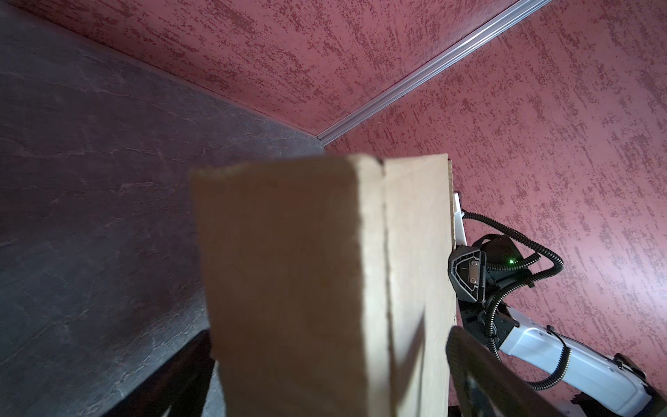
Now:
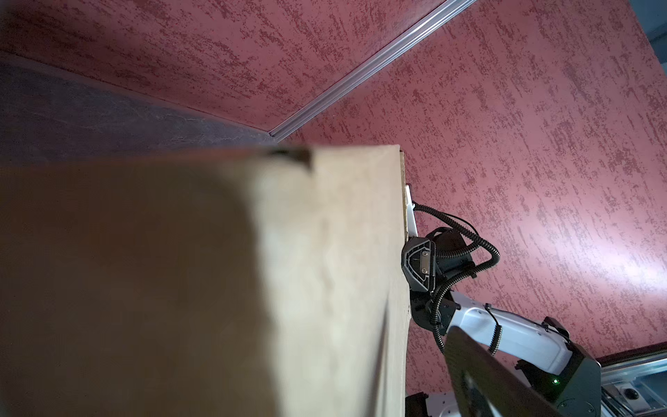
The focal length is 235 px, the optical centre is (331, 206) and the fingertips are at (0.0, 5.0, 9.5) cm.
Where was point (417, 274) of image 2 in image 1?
[465, 283]
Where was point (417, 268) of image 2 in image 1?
[465, 277]
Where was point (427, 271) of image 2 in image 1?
[477, 281]
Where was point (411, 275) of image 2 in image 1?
[458, 283]
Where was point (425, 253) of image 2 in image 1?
[474, 262]
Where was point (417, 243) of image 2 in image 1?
[466, 251]
